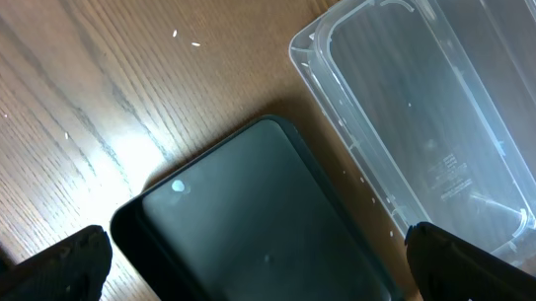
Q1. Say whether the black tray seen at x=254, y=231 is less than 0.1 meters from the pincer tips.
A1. no

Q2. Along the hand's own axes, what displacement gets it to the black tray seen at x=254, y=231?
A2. left: 0.002 meters, down: 0.168 meters and forward: 0.178 meters

